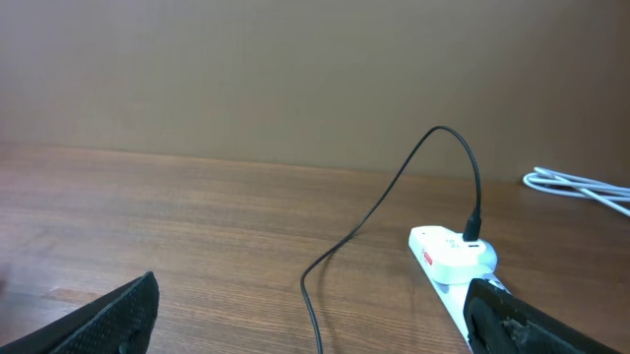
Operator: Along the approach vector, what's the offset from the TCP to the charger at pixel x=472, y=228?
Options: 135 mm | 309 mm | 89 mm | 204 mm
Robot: 204 mm
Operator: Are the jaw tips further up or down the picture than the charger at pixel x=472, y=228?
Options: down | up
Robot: down
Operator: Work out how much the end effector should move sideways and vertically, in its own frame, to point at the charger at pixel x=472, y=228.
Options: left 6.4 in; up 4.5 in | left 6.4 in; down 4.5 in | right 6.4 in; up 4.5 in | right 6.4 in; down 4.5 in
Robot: right 6.4 in; down 4.5 in
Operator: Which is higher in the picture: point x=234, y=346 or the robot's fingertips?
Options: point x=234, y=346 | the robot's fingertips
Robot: the robot's fingertips
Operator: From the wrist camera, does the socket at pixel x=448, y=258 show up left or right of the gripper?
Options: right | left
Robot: right
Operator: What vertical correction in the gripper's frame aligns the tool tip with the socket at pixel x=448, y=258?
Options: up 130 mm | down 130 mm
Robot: down 130 mm
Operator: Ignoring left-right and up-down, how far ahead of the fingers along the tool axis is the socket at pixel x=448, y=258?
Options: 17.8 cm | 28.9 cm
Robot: 17.8 cm
